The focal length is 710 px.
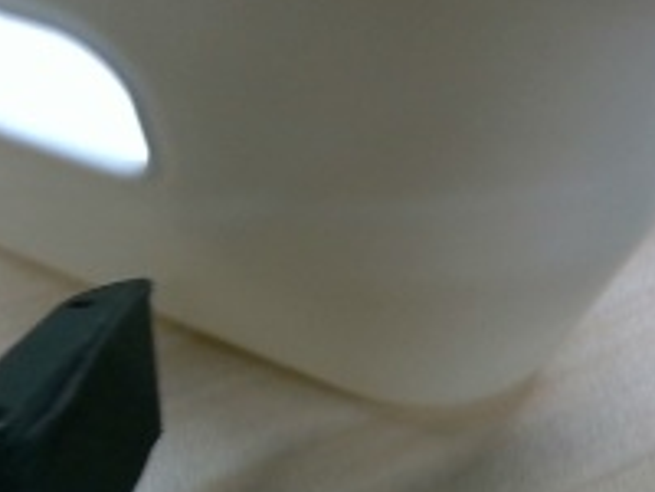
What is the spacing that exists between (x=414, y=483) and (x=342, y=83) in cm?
8.4

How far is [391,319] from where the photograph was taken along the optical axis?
0.087 metres

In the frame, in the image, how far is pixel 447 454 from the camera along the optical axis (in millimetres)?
124

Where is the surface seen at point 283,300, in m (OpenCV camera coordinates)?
(-0.006, 0.007, 0.093)

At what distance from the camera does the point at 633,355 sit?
0.443ft

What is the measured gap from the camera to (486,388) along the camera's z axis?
0.127 meters

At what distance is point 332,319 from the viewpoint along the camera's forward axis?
0.301 ft

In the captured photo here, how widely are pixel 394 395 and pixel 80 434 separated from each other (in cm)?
6.5

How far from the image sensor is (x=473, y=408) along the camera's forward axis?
0.424ft

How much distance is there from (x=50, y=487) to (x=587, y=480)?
0.302ft

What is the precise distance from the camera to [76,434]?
0.071 metres

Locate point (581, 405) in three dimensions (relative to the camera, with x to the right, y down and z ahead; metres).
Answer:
(0.047, 0.030, 0.129)

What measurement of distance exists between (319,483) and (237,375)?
0.026 m

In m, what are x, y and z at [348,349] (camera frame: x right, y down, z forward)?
(0.003, 0.014, 0.097)

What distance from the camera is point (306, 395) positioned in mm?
131

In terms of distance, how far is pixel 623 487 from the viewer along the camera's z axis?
121 mm
